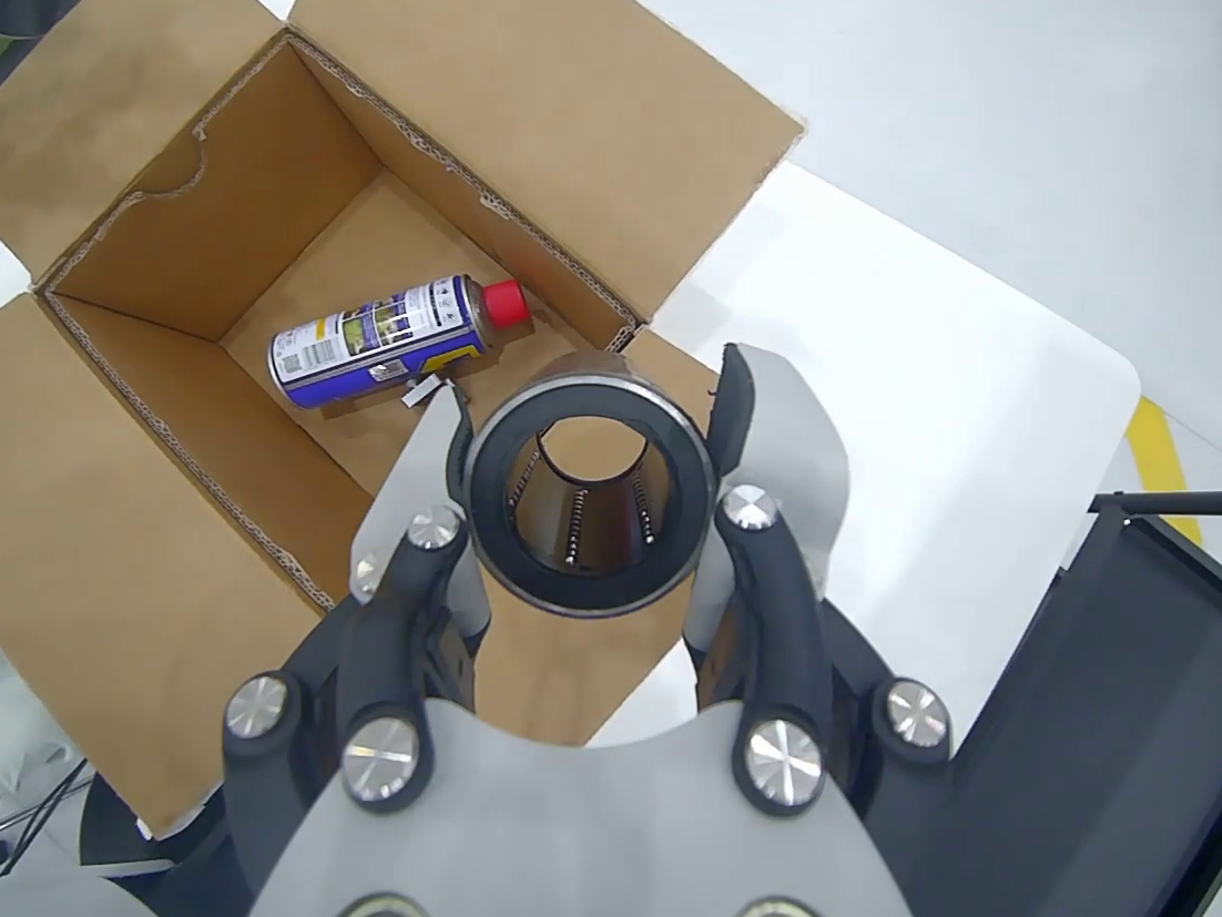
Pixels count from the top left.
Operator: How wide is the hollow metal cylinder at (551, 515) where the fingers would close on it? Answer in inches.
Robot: around 1.8 inches
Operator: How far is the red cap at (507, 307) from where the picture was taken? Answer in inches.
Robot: around 15.9 inches
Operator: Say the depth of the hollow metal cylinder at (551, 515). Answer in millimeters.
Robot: around 119 millimeters
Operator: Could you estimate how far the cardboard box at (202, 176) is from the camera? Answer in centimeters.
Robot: around 34.4 centimeters
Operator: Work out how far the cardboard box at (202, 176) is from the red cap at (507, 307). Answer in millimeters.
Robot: around 219 millimeters
